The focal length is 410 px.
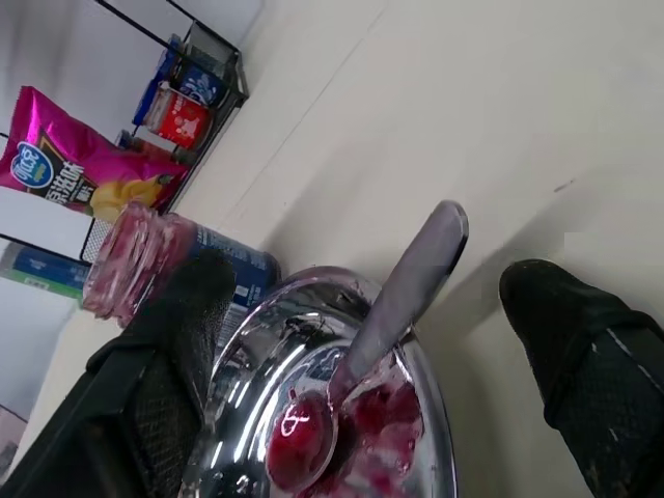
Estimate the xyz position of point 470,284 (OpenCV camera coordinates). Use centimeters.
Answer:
(4.3, 1.1, 12.5)

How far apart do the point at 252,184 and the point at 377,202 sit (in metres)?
0.162

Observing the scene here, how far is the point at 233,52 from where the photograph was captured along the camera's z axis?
0.543 m

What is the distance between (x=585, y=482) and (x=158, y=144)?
0.636 metres

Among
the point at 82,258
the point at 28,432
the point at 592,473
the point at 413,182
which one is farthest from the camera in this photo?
the point at 28,432

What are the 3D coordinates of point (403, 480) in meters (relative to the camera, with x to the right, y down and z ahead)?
(0.019, 0.060, 0.105)

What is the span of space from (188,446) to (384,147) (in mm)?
155

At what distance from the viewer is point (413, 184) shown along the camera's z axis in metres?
0.166

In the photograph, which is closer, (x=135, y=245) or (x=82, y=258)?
(x=135, y=245)

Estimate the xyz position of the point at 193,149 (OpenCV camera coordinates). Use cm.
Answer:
(-16.7, -12.4, 50.9)

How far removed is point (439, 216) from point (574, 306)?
2.9 centimetres

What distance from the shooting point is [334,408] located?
0.136 metres

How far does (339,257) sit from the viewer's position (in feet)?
0.617

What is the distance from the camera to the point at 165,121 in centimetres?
47.7

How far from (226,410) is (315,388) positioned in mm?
54

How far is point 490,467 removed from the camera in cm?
9.8

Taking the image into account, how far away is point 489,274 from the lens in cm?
12.1

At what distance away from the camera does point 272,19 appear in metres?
0.481

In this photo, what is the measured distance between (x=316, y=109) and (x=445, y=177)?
0.482 ft

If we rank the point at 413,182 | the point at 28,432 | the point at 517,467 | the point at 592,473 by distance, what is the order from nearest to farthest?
the point at 592,473 → the point at 517,467 → the point at 413,182 → the point at 28,432

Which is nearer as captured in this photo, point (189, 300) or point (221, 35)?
point (189, 300)

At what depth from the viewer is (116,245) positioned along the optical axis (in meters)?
0.182

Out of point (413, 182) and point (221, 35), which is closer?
point (413, 182)
